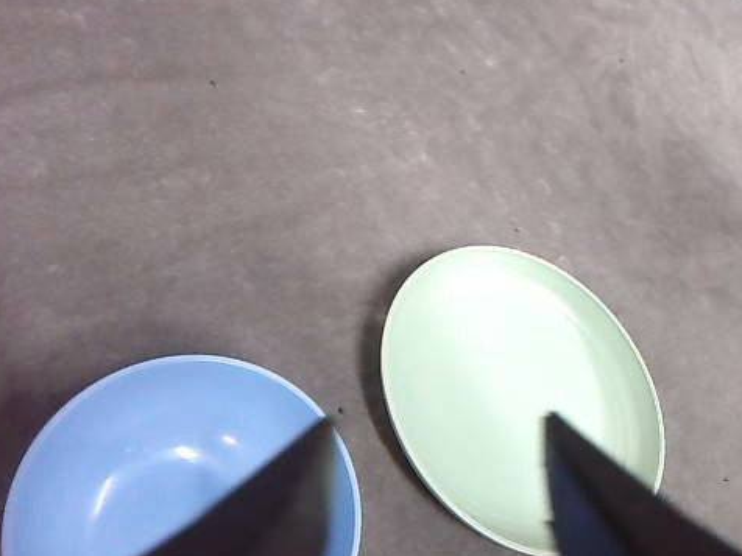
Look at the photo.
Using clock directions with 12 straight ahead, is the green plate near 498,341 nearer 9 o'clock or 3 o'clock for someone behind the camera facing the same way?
3 o'clock
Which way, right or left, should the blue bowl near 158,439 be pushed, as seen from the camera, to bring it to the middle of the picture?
Right
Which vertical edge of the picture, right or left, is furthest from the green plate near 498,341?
Left
